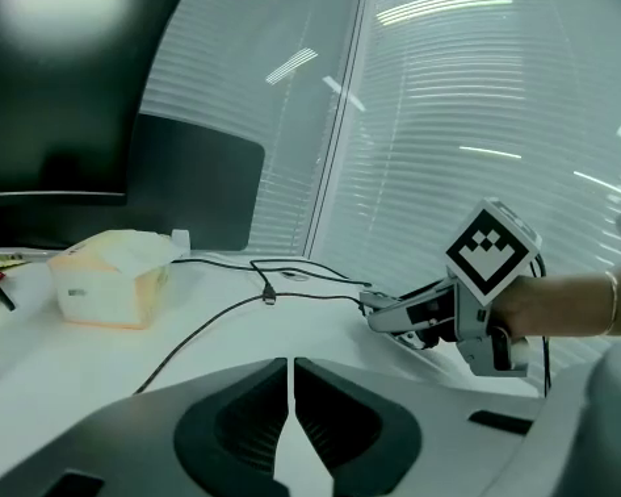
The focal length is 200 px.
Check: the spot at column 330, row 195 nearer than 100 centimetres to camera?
yes
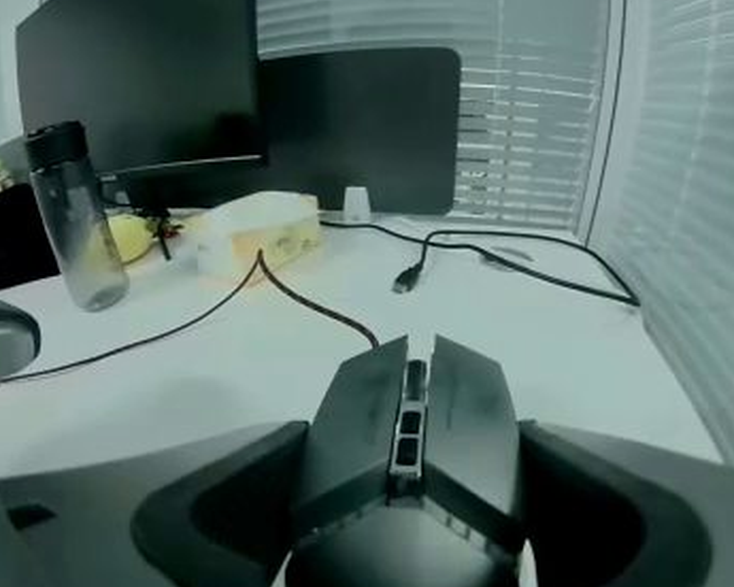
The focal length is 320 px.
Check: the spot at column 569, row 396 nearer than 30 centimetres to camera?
yes
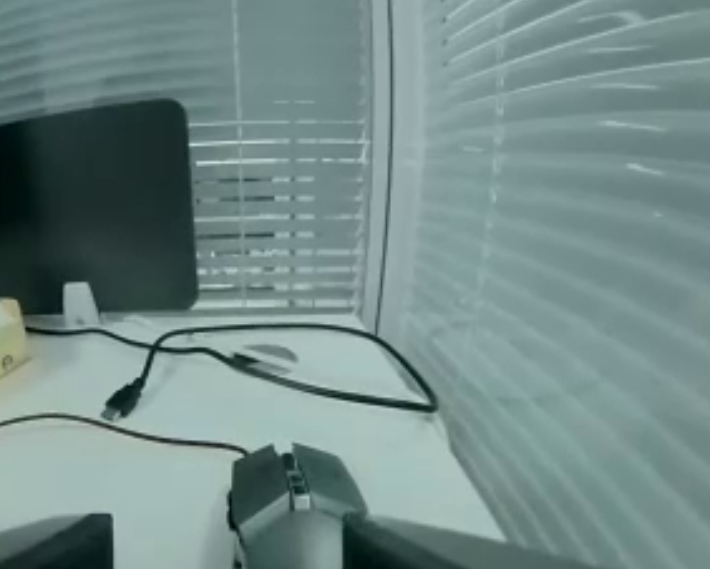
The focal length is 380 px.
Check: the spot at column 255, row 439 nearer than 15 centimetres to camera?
no
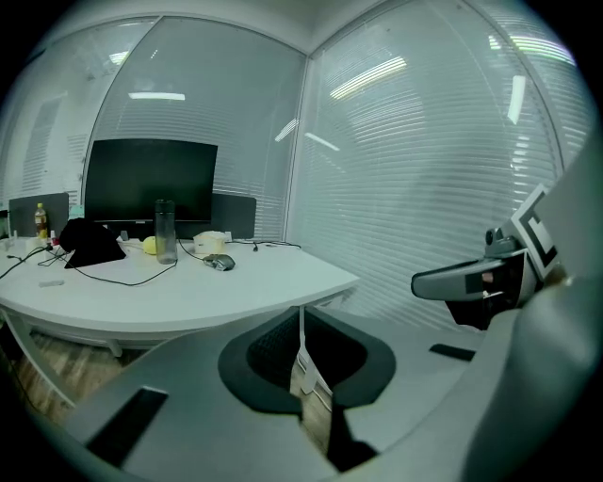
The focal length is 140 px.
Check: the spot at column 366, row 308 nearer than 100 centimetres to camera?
yes
